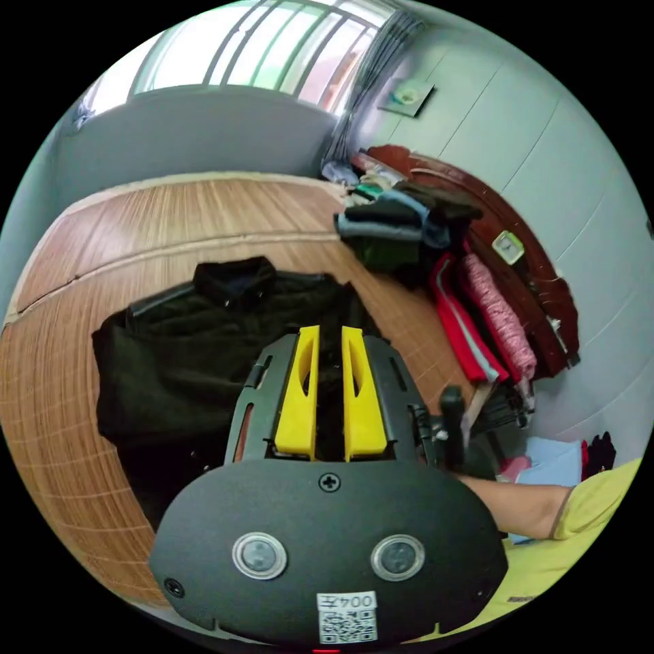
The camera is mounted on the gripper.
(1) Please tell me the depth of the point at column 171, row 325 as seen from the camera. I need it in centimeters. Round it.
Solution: approx. 39 centimeters
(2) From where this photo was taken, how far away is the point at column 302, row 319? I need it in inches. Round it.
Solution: approx. 22 inches
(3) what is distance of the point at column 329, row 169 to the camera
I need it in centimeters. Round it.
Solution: approx. 202 centimeters
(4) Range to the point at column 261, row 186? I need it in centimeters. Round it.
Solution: approx. 111 centimeters
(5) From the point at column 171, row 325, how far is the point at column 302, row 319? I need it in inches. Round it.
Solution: approx. 14 inches
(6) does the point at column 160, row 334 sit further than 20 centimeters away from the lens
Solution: yep
